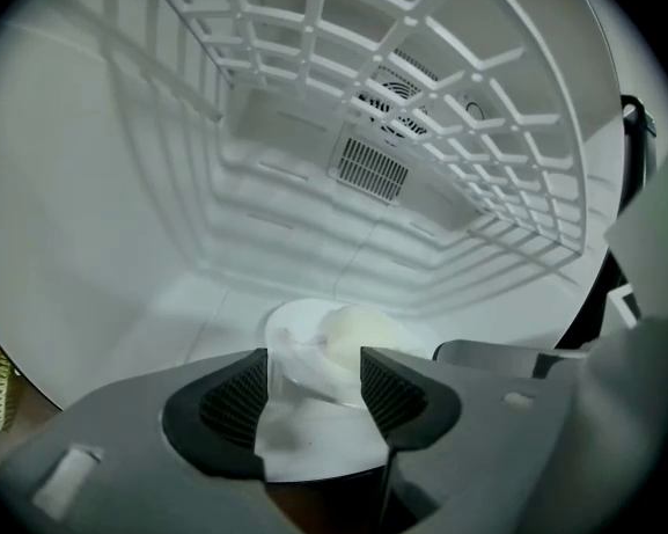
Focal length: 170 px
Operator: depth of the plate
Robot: 12.8 cm
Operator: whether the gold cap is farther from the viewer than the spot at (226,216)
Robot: not in this picture
